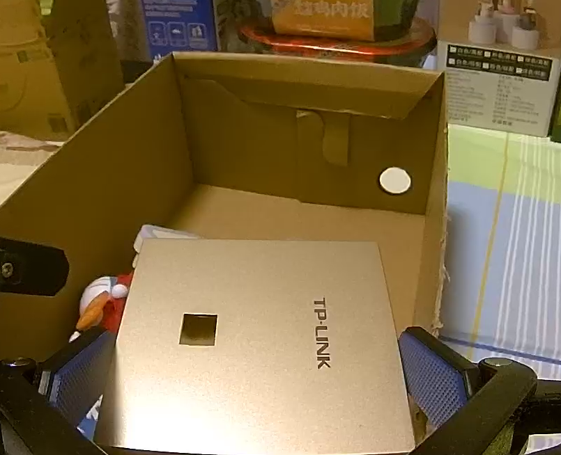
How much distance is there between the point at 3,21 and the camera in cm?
100.2

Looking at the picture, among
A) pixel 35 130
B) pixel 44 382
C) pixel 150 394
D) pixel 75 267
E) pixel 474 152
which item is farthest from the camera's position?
pixel 35 130

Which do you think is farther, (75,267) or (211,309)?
(75,267)

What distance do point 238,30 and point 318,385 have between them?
468 millimetres

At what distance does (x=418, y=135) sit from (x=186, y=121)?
0.19 m

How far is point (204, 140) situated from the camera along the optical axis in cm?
43.1

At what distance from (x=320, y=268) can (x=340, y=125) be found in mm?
238

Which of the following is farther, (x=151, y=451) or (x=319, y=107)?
(x=319, y=107)

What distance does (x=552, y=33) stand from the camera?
43.0 cm

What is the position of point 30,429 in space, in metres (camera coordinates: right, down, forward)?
(-0.037, 0.031, 0.068)

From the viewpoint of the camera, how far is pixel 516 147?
1.606 feet

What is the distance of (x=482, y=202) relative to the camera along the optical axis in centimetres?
43.0

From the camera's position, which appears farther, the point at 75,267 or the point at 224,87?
the point at 224,87

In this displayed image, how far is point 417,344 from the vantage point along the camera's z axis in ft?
0.41

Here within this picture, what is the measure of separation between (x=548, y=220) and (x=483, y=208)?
0.06 m

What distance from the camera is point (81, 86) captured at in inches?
45.44

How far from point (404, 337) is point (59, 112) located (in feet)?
3.86

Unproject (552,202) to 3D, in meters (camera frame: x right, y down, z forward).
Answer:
(0.244, -0.020, 0.423)

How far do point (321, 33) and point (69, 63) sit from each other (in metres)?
0.82

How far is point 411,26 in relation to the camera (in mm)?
488

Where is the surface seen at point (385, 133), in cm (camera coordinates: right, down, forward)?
(7.8, -6.9, 37.7)

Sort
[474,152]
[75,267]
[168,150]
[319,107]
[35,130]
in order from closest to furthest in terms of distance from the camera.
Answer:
[75,267]
[319,107]
[168,150]
[474,152]
[35,130]

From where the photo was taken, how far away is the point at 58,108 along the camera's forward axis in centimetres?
112.4
